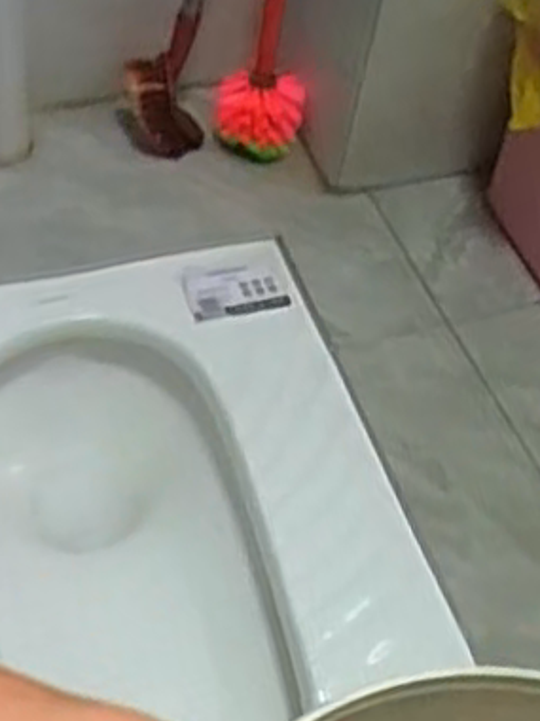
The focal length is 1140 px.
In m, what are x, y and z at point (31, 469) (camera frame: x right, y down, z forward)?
(-0.217, 0.099, 1.038)

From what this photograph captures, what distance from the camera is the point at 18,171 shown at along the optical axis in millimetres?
1076

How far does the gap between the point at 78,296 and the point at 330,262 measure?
0.771ft

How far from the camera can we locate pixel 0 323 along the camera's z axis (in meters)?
0.950

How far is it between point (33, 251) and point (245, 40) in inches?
13.00

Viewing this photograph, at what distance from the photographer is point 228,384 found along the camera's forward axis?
0.959m

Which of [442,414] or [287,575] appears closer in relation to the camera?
[287,575]

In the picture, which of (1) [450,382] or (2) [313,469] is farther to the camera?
(1) [450,382]

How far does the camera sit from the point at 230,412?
0.938 metres

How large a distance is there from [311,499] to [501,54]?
0.433m

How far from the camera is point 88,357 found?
1000 mm

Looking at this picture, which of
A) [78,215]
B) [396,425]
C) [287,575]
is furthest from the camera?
[78,215]

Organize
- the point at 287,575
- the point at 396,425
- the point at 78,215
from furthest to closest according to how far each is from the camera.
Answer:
the point at 78,215, the point at 396,425, the point at 287,575

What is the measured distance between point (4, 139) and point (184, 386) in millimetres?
310

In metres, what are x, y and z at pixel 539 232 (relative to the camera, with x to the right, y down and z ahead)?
(0.231, -0.111, 0.998)

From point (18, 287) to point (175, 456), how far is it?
0.204 metres

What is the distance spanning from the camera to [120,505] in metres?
1.038

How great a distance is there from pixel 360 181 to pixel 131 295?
0.254 m

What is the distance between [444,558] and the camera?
0.906 m

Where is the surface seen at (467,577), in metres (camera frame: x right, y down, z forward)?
(0.148, 0.162, 0.901)

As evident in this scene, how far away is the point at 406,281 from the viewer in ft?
3.414

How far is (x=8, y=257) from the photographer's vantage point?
100.4 centimetres

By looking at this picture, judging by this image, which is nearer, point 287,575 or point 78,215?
point 287,575
